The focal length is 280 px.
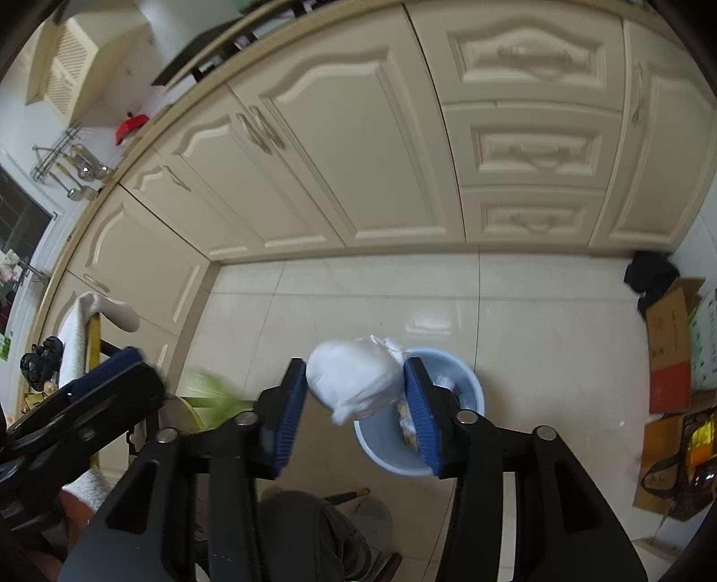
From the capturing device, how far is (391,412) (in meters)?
0.625

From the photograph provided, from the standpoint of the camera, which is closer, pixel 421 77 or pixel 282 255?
pixel 421 77

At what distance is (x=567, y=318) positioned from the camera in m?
0.630

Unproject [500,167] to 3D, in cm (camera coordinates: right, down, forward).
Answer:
(33.5, -28.2, 50.6)

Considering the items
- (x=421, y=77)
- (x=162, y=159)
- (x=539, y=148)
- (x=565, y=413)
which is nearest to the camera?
(x=421, y=77)

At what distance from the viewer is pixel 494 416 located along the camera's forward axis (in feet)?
2.001

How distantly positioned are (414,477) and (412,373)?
702mm

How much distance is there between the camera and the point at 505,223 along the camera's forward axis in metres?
0.659

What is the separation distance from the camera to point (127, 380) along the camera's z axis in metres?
0.083

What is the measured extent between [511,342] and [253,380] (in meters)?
0.885

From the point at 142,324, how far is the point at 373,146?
1142 millimetres

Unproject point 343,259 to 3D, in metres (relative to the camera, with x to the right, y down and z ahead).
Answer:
(-0.031, -0.130, 1.043)

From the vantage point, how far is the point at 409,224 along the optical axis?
778mm

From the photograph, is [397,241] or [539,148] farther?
[397,241]

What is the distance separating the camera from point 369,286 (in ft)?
3.109

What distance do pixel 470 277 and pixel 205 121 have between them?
0.888 meters

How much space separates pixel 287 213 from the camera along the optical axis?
2.785 ft
